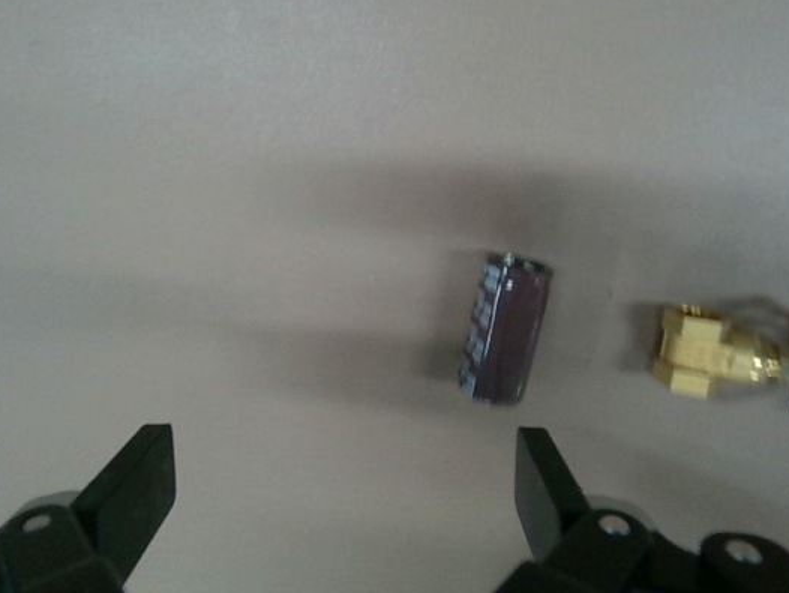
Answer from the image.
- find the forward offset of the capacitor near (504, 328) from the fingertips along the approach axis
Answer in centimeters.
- 9 centimeters more.
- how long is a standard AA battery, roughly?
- About 50 mm.
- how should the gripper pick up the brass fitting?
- Close the jaws on the flat faces of its hex section so it doesn't roll or slip.
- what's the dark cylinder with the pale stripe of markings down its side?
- It looks like an electrolytic capacitor.
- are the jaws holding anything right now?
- No, they're open and empty.
